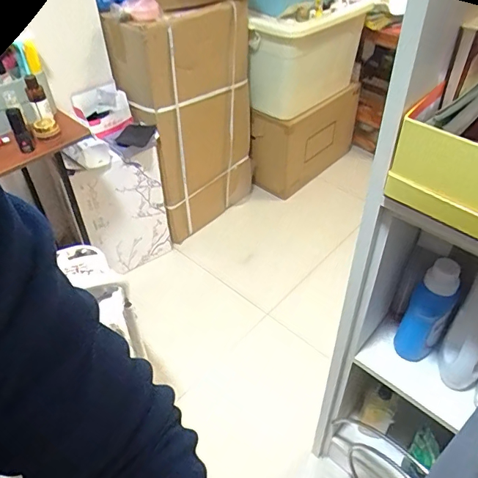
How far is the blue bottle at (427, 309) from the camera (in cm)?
80.1
